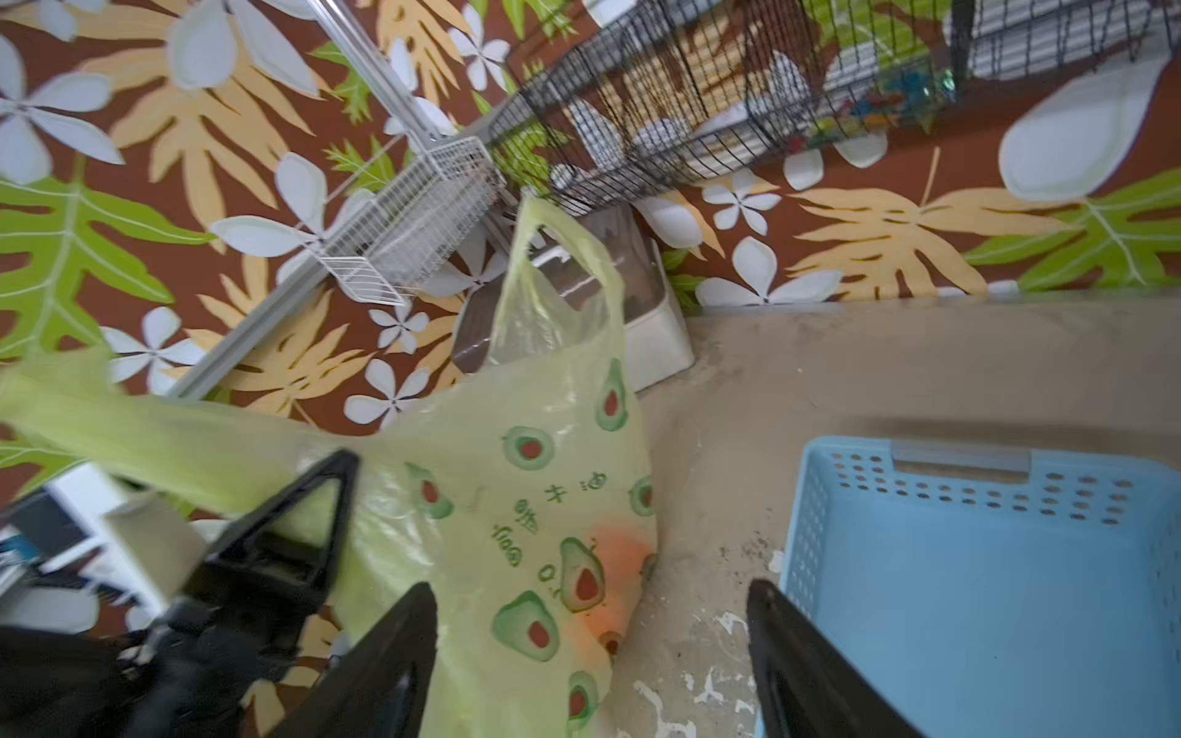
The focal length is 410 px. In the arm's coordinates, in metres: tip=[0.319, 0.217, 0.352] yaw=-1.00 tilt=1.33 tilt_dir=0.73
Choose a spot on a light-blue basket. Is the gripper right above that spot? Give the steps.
Light-blue basket: pixel (994, 595)
Where the gripper would land: below the image
Gap right in the image ≈ 0.139 m
Gap up in the image ≈ 0.088 m
Image right, in the arm's axes = (cos(yaw), sin(yaw)) = (cos(-1.00), sin(-1.00)) = (0.540, -0.841)
Image up, in the arm's axes = (-sin(yaw), cos(yaw)) = (0.841, 0.540)
Move = gap right × image right + gap up × image up = 0.139 × (0.540, -0.841) + 0.088 × (0.841, 0.540) = (0.149, -0.069) m
Target = tip + move = (0.319, 0.217) + (0.149, -0.069) = (0.468, 0.148) m
Length of the move = √(0.149² + (-0.069)²) = 0.164 m
Lined up (within 0.02 m)? 0.164 ≥ 0.02, so no
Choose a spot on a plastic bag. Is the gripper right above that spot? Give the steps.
Plastic bag: pixel (502, 508)
Where the gripper would land: below the image
Gap right in the image ≈ -0.149 m
Gap up in the image ≈ 0.120 m
Image right, in the arm's axes = (cos(yaw), sin(yaw)) = (cos(-1.00), sin(-1.00)) = (0.540, -0.841)
Image up, in the arm's axes = (-sin(yaw), cos(yaw)) = (0.841, 0.540)
Move = gap right × image right + gap up × image up = -0.149 × (0.540, -0.841) + 0.120 × (0.841, 0.540) = (0.020, 0.190) m
Target = tip + move = (0.319, 0.217) + (0.020, 0.190) = (0.339, 0.407) m
Length of the move = √(0.020² + 0.190²) = 0.191 m
Lined up (within 0.02 m)? 0.191 ≥ 0.02, so no
